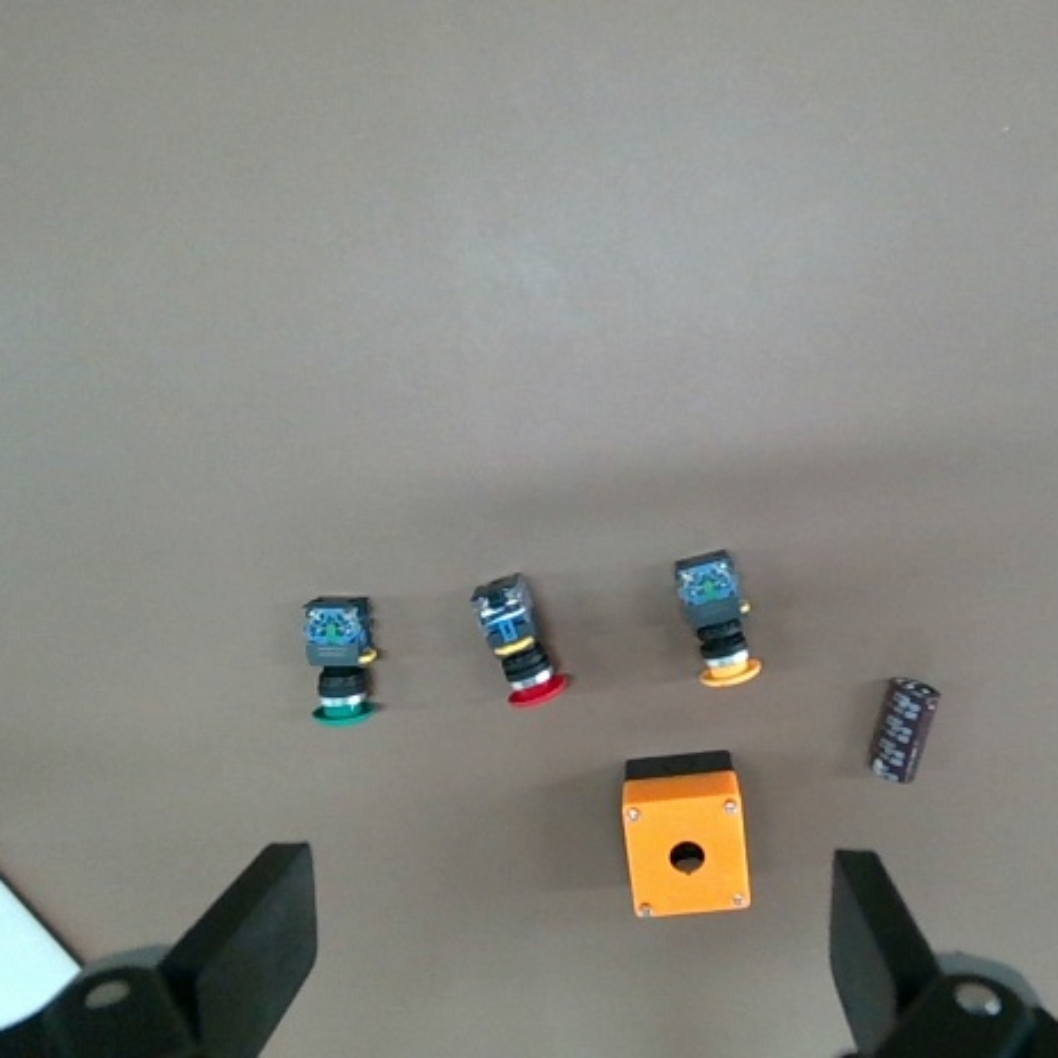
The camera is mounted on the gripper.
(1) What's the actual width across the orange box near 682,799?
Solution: 7.2 centimetres
